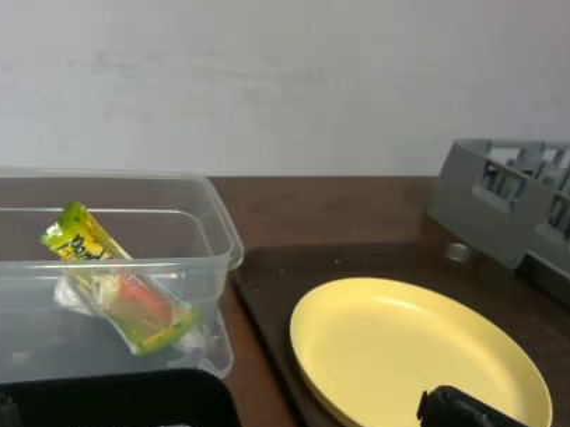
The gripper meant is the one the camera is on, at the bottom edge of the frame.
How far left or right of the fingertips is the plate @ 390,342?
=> Right by 5.5 inches.
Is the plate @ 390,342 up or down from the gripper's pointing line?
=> Down.
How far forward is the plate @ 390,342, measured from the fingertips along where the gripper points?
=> 9.0 inches.
